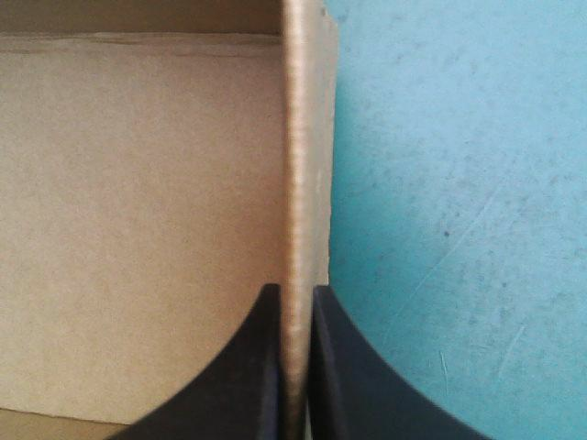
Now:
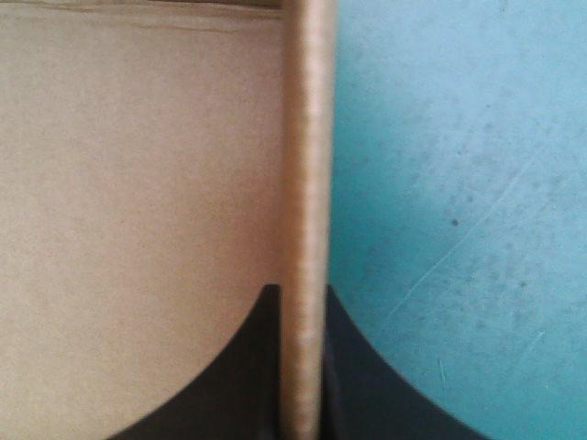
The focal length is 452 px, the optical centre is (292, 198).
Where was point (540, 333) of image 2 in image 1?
[522, 326]
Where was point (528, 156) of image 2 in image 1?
[501, 180]
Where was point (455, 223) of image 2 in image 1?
[447, 234]
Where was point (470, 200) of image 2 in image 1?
[457, 215]
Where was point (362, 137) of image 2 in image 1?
[371, 166]
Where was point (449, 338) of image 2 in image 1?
[448, 332]
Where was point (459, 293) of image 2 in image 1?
[453, 293]
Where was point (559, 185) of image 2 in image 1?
[527, 203]
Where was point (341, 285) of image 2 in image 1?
[357, 288]
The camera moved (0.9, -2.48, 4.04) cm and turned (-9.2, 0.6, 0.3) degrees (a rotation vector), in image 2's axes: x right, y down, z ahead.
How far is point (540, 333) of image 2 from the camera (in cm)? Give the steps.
Same point in image 1: (522, 326)
Lens distortion: small
Corrected for the turn = (522, 326) rotated by (9.2, -0.6, -0.3) degrees = (509, 249)
Parallax in y = 249 − 333 = -84 px
Pixels from centre = 249 − 198 = 51 px
Depth = (focal length × move down − pixels from centre × move ahead) / parallax = (452 × (-2.48) − 51 × 4.04) / (-84) = (-1120.96 − 206.04) / (-84) = -1327 / (-84) = 15.8 cm
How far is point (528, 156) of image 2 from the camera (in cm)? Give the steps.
Same point in image 1: (501, 180)
Lens distortion: small
Corrected for the turn = (501, 180) rotated by (9.2, -0.6, -0.3) degrees = (499, 105)
Parallax in y = 105 − 156 = -51 px
Pixels from centre = 105 − 198 = -93 px
Depth = (focal length × move down − pixels from centre × move ahead) / parallax = (452 × (-2.48) − (-93) × 4.04) / (-51) = (-1120.96 − (-375.72)) / (-51) = -745.24 / (-51) = 14.6 cm
